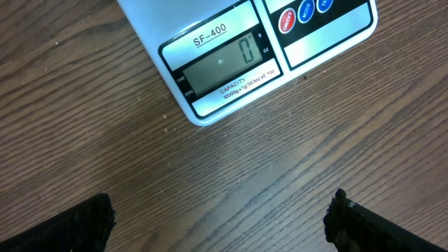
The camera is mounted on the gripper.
fingertips → the display:
9.2 cm
fingertips → the scale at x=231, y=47:
10.0 cm
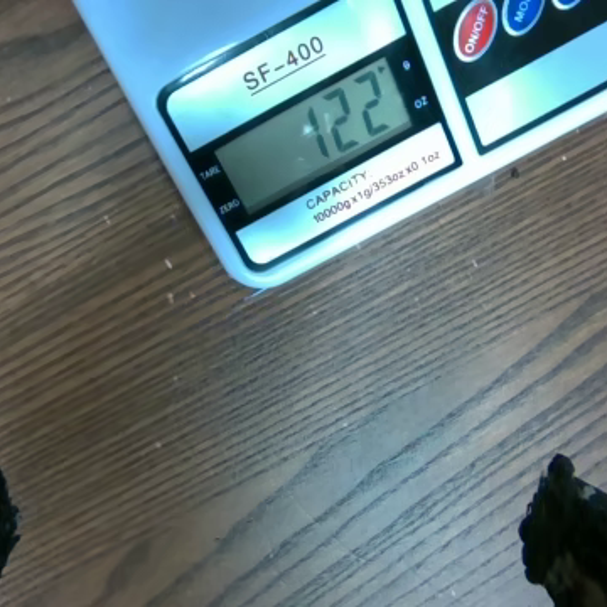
fingertips → the scale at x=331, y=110:
10.1 cm
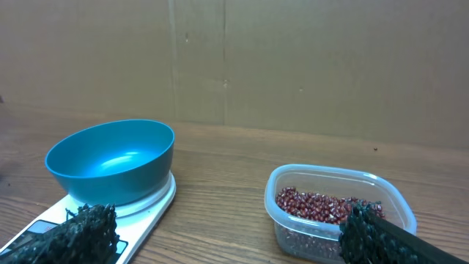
fingertips → the scale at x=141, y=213:
26.9 cm
